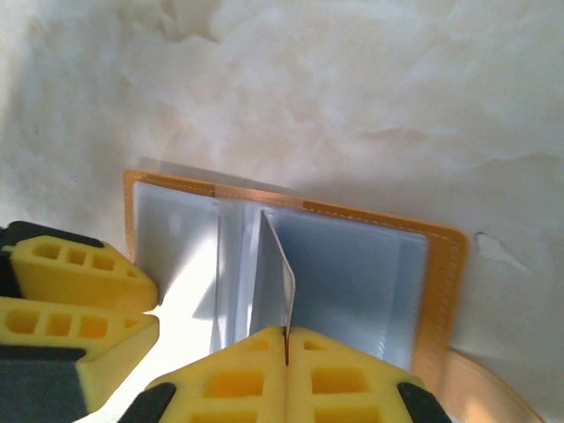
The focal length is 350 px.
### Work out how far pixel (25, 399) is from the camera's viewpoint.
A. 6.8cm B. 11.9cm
B. 11.9cm

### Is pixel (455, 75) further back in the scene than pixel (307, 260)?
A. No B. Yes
A. No

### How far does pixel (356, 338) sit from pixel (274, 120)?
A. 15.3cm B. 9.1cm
B. 9.1cm

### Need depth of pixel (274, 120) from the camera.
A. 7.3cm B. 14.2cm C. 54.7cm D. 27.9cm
B. 14.2cm

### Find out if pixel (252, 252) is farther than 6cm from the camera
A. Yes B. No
A. Yes

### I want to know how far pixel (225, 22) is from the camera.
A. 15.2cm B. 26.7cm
A. 15.2cm

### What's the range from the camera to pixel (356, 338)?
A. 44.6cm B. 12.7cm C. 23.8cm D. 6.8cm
B. 12.7cm

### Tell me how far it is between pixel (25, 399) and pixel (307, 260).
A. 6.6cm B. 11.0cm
B. 11.0cm

